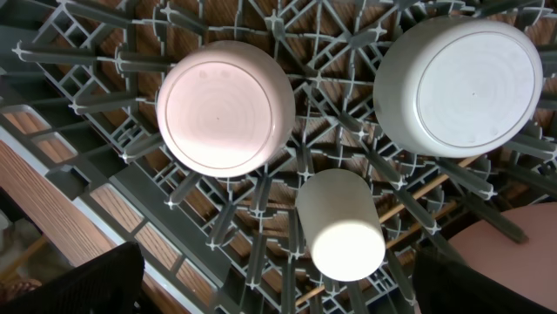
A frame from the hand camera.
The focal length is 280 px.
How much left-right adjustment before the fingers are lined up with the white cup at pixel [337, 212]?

right: 0.045 meters

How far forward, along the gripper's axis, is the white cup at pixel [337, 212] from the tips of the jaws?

0.105 meters

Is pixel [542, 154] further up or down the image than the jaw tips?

up

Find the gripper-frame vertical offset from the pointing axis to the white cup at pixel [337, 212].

down: 0.060 meters

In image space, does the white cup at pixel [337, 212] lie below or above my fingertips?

above

